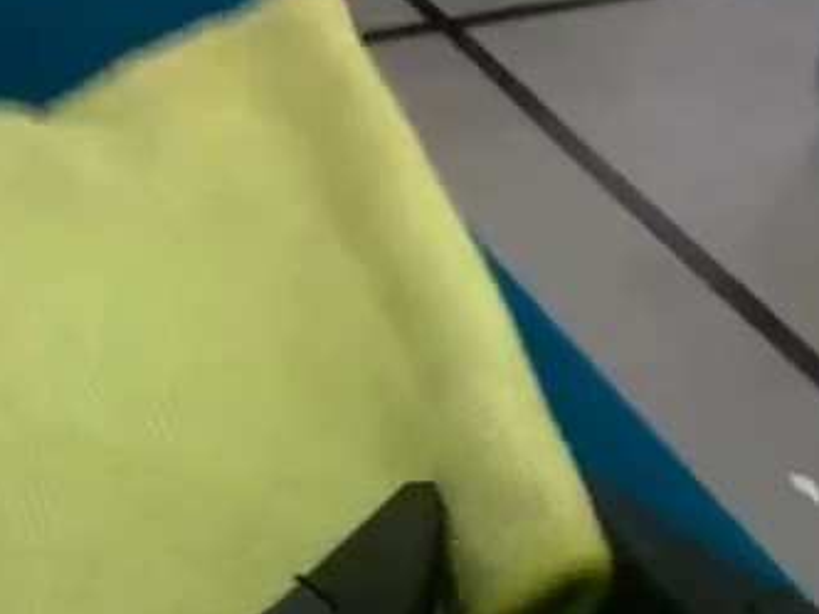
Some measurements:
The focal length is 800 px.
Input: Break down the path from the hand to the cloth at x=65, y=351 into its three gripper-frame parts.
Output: Move the gripper 7.2 centimeters to the left, 1.2 centimeters up and 3.3 centimeters forward.
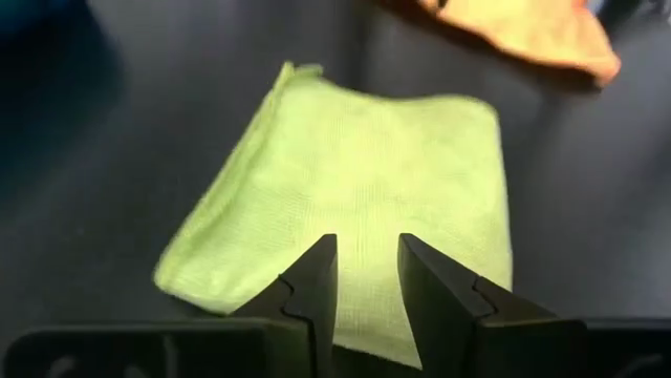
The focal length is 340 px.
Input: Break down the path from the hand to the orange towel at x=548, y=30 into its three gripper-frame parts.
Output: Move the gripper 19.0 centimeters to the right, 9.1 centimeters up and 25.7 centimeters forward.
